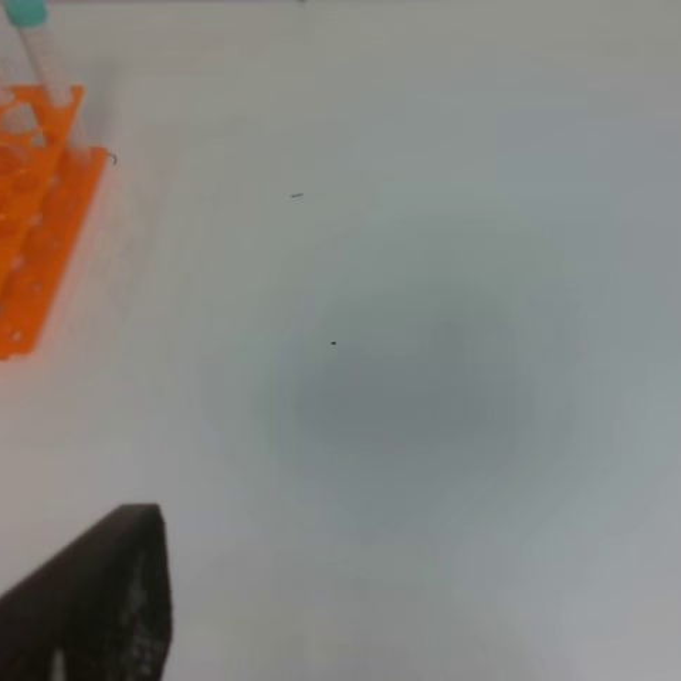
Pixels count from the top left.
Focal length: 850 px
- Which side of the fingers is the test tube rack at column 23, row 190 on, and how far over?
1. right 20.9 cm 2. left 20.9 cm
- 2
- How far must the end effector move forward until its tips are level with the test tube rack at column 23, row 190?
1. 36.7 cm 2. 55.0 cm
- 1
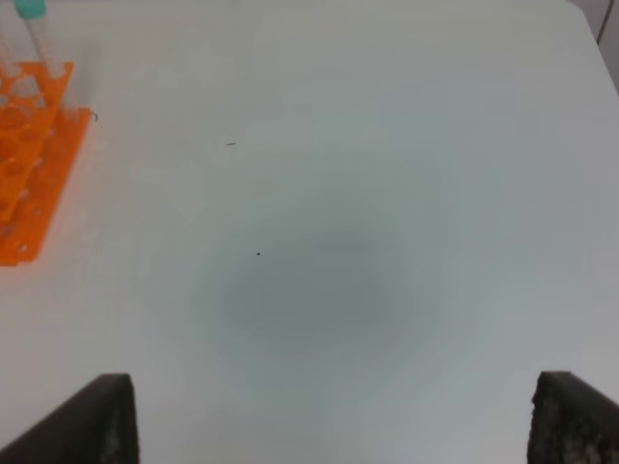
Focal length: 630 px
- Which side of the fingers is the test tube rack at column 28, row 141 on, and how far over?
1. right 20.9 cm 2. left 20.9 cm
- 2
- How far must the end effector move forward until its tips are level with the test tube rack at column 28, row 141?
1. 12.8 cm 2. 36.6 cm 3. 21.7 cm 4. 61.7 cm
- 2
